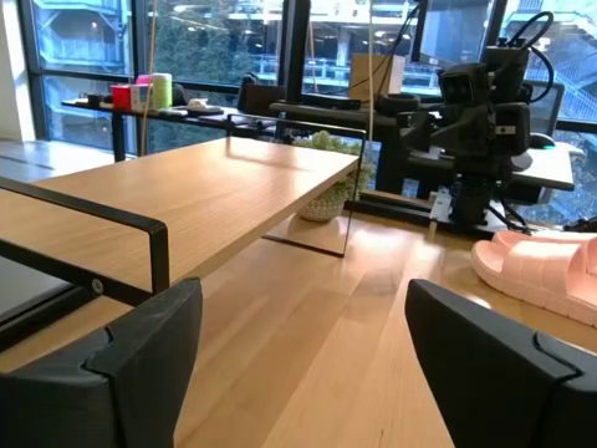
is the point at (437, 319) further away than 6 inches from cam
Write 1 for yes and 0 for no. 0
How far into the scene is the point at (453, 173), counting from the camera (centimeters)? 75.1 centimeters
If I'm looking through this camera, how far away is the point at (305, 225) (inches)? 28.2 inches
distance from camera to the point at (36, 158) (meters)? 3.394 meters
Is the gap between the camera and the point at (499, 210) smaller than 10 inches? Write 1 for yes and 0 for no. 0
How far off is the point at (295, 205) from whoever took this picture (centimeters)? 35.0 centimeters
